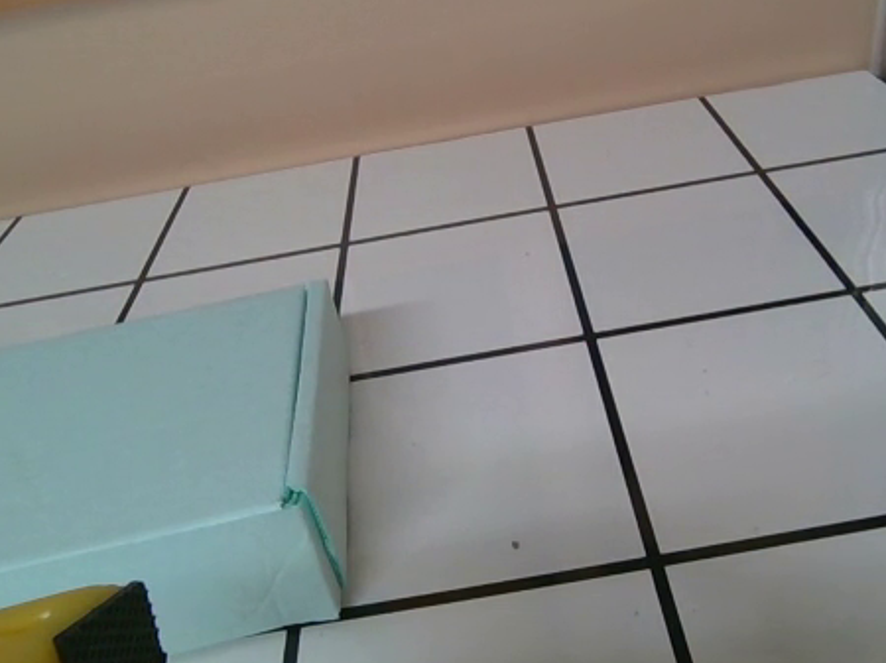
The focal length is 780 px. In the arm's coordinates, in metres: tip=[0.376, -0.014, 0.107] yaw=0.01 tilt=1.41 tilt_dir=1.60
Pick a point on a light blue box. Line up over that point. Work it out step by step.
Light blue box: pixel (99, 451)
Going straight down, the gripper lands: below the image
Error right in the image ~ -0.125 m
Error up in the image ~ 0.100 m
Image right, in the arm's axes = (cos(yaw), sin(yaw)) = (cos(0.01), sin(0.01)) = (1.000, 0.010)
Image up, in the arm's axes = (-sin(yaw), cos(yaw)) = (-0.010, 1.000)
Move = error right * image right + error up * image up = -0.125 * (1.000, 0.010) + 0.100 * (-0.010, 1.000) = (-0.126, 0.099) m
New position = tip + move = (0.376, -0.014) + (-0.126, 0.099) = (0.250, 0.085) m
Length of the move = sqrt((-0.126)**2 + 0.099**2) = 0.160 m
Lined up already (within 0.02 m)? 0.160 >= 0.02, so no
